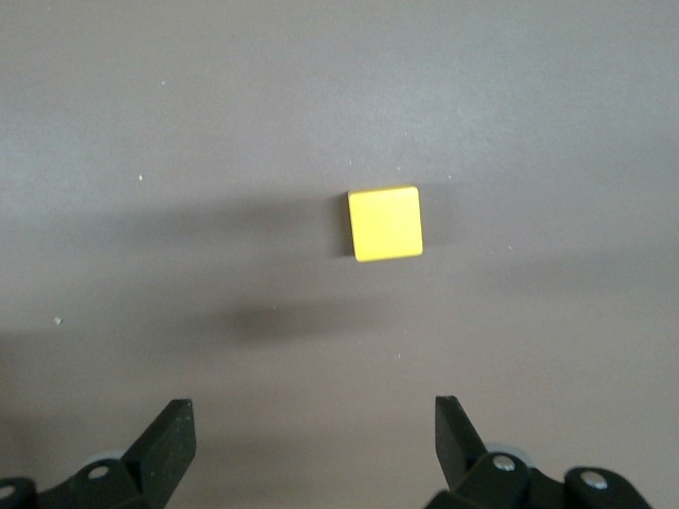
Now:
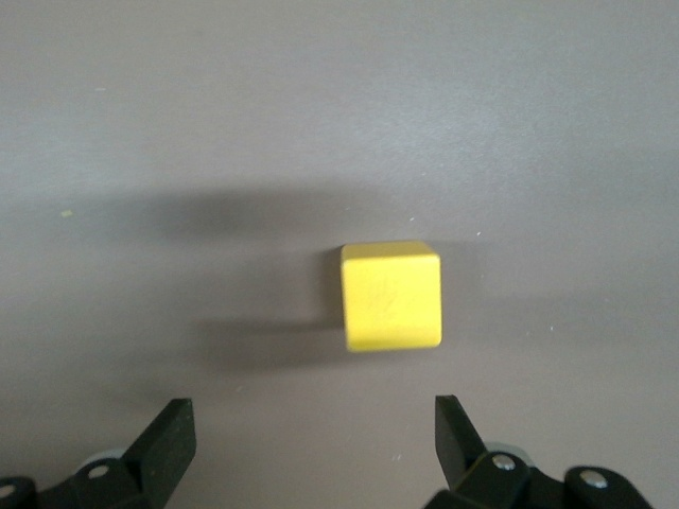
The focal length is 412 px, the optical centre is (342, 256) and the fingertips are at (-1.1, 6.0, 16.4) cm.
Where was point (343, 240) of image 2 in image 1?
[348, 187]
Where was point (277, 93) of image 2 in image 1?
[292, 78]
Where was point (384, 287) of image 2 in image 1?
[378, 212]
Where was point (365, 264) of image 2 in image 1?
[364, 195]
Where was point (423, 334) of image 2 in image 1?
[409, 247]
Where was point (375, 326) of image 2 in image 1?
[373, 242]
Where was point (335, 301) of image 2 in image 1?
[345, 229]
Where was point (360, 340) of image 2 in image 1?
[363, 253]
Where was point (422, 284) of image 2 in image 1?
[406, 209]
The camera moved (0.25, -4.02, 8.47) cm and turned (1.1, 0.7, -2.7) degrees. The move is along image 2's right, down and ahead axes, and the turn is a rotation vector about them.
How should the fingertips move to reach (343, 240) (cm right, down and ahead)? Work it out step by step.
In image 1: (348, 187)
Lens distortion: small
Corrected for the turn = (348, 187) rotated by (-1.1, -0.7, 2.7) degrees = (346, 195)
Disparity in y = 195 - 240 = -45 px
Pixels from centre = 195 - 256 = -61 px
Depth = (focal length × move down - pixels from centre × move ahead) / disparity = (412 × (-4.02) - (-61) × 8.47) / (-45) = (-1656.24 - (-516.67)) / (-45) = -1139.57 / (-45) = 25.3 cm
Right of the camera = (x - centre x) × depth / focal length = (343 - 342) × 25.3 / 412 = 0.1 cm
Down from the camera = (y - centre y) × depth / focal length = (240 - 256) × 25.3 / 412 = -1.0 cm
Offset = (right, down, depth) - fingertips = (0.1, -1.0, 25.3) - (-1.1, 6.0, 16.4) = (1.2, -7.0, 8.9) cm
If I closed now, would that point be between the fingertips? no
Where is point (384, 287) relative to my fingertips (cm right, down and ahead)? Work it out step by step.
In image 1: (378, 212)
Lens distortion: small
Corrected for the turn = (378, 212) rotated by (-1.1, -0.7, 2.7) degrees = (375, 222)
Disparity in y = 222 - 287 = -65 px
Pixels from centre = 222 - 256 = -34 px
Depth = (focal length × move down - pixels from centre × move ahead) / disparity = (412 × (-4.02) - (-34) × 8.47) / (-65) = (-1656.24 - (-287.98)) / (-65) = -1368.26 / (-65) = 21.1 cm
Right of the camera = (x - centre x) × depth / focal length = (384 - 342) × 21.1 / 412 = 2.2 cm
Down from the camera = (y - centre y) × depth / focal length = (287 - 256) × 21.1 / 412 = 1.6 cm
Offset = (right, down, depth) - fingertips = (2.2, 1.6, 21.1) - (-1.1, 6.0, 16.4) = (3.3, -4.4, 4.7) cm
If I closed now, would that point be between the fingertips? no
